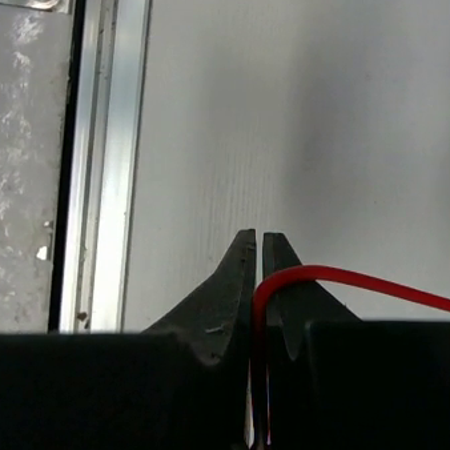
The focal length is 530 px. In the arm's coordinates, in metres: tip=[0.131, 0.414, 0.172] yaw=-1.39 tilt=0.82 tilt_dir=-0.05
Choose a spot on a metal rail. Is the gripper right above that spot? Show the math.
Metal rail: at (105, 73)
Going straight down, the gripper lands at: (188, 179)
Gap right in the picture ≈ -0.048 m
Gap up in the picture ≈ 0.065 m
Picture right, in the arm's axes = (cos(yaw), sin(yaw)) = (cos(-1.39), sin(-1.39)) = (0.180, -0.984)
Picture up, in the arm's axes = (-sin(yaw), cos(yaw)) = (0.984, 0.180)
Move = gap right × picture right + gap up × picture up = -0.048 × (0.180, -0.984) + 0.065 × (0.984, 0.180) = (0.055, 0.059) m
Target = tip + move = (0.131, 0.414) + (0.055, 0.059) = (0.186, 0.473) m
Distance to move = √(0.055² + 0.059²) = 0.081 m
Lined up (within 0.02 m)? 0.081 ≥ 0.02, so no
